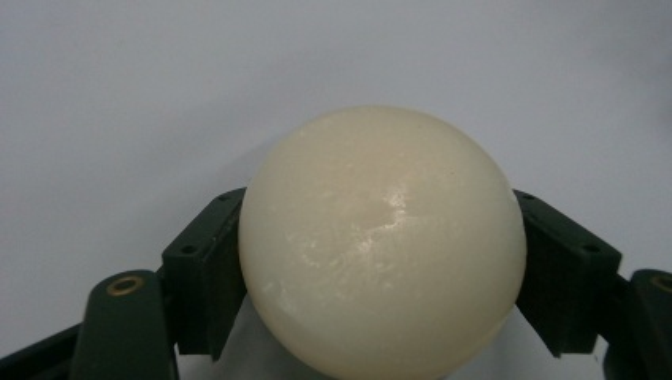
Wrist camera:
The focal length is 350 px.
Operator: how far apart the point at (173, 49) and the ball at (382, 241)
Report lengths in m. Leave out the unit.
Robot: 0.125
Operator: Estimate the camera's range to the ball at (382, 241). Report lengths in m. Leave out the unit.
Robot: 0.065
Operator: Report the depth difference of the point at (647, 84) with respect to the point at (644, 265). Report lengths in m. Leave out the unit.
Robot: 0.034
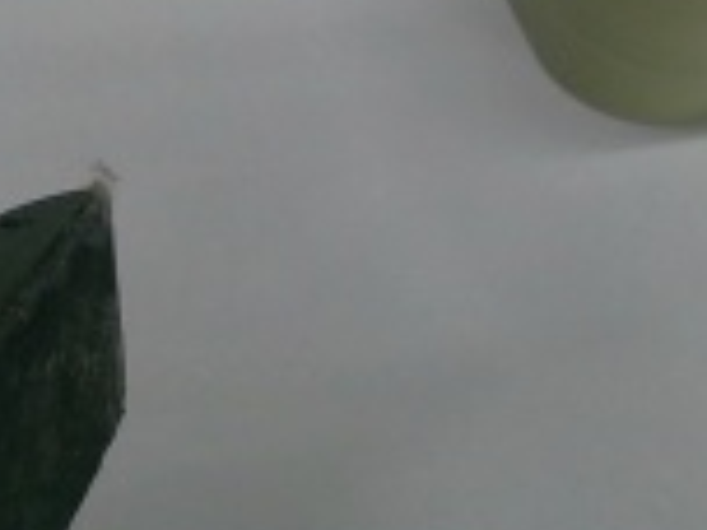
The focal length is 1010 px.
Operator: how far apart the point at (523, 504) and the point at (518, 188)
Report lengths in m. Leave out the unit.
Robot: 0.052
Operator: Estimate the camera's range to the point at (374, 118). Report lengths in m. Leave out the unit.
Robot: 0.171
